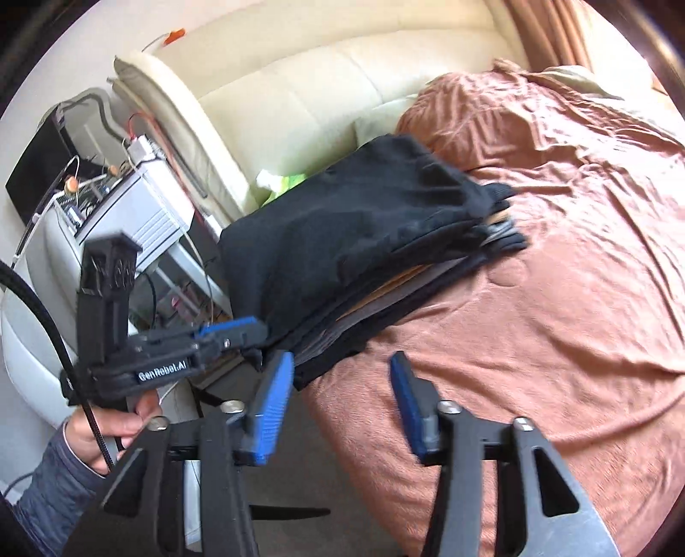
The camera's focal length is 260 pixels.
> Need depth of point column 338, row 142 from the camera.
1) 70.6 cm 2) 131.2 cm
1
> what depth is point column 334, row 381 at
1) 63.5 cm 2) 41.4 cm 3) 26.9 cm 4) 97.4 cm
3
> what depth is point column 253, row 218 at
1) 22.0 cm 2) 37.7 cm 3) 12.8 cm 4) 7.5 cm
2
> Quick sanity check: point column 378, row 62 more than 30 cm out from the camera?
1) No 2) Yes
2
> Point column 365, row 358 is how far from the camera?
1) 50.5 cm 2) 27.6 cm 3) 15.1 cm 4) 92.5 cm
2
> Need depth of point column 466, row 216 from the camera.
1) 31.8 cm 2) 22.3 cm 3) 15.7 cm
2
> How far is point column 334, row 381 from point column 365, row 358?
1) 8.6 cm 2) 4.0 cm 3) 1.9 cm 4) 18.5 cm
2
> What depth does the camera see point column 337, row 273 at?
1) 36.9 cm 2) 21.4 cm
2
